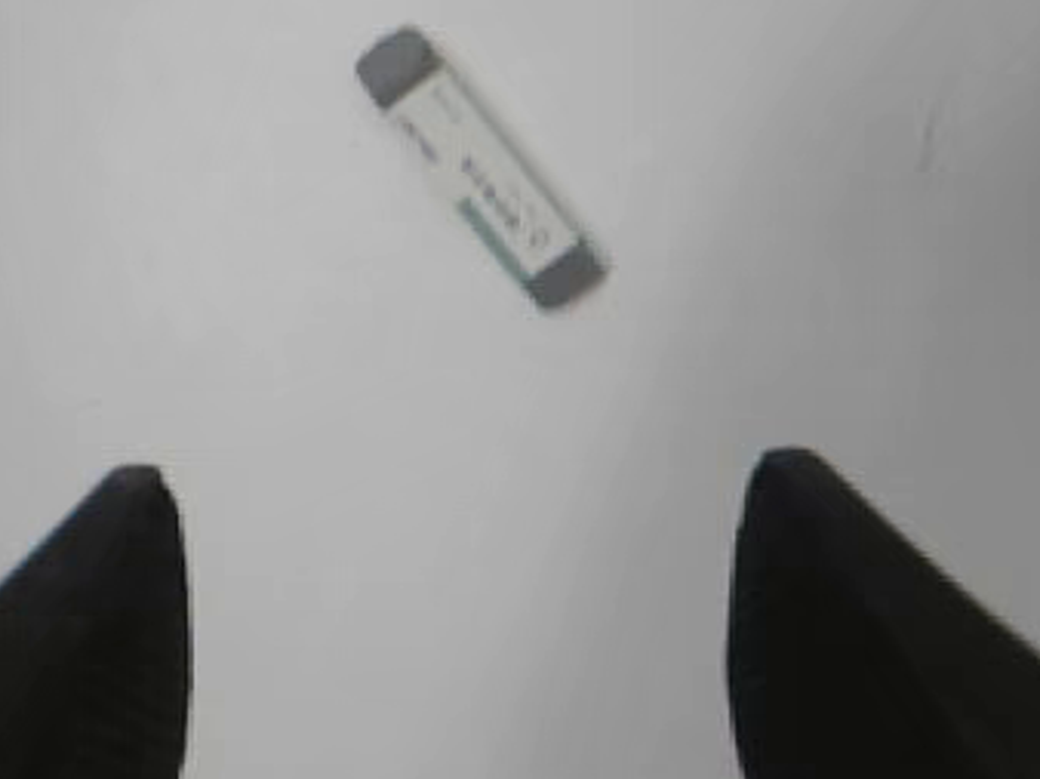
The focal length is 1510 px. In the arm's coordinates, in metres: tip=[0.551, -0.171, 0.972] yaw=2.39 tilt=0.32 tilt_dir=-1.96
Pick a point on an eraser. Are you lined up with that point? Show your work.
Eraser: pixel (475, 164)
Going straight down, the gripper lands at: (550, 277)
Offset right in the picture ≈ -0.016 m
Offset up in the picture ≈ 0.022 m
Picture right, in the arm's axes = (cos(yaw), sin(yaw)) = (cos(2.39), sin(2.39)) = (-0.731, 0.683)
Picture up, in the arm's axes = (-sin(yaw), cos(yaw)) = (-0.683, -0.731)
Move = offset right × picture right + offset up × picture up = -0.016 × (-0.731, 0.683) + 0.022 × (-0.683, -0.731) = (-0.003, -0.027) m
Target = tip + move = (0.551, -0.171) + (-0.003, -0.027) = (0.548, -0.198) m
Length of the move = √((-0.003)² + (-0.027)²) = 0.027 m
Lined up (within 0.02 m)? 0.027 ≥ 0.02, so no
